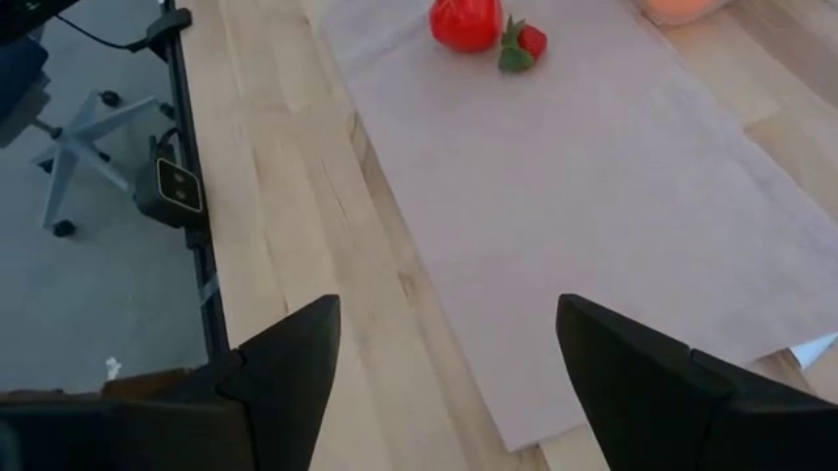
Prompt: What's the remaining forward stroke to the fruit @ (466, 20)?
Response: about 26.4 centimetres

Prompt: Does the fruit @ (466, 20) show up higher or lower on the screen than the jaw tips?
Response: higher

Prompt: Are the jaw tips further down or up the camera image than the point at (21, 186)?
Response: down

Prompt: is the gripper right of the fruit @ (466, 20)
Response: no

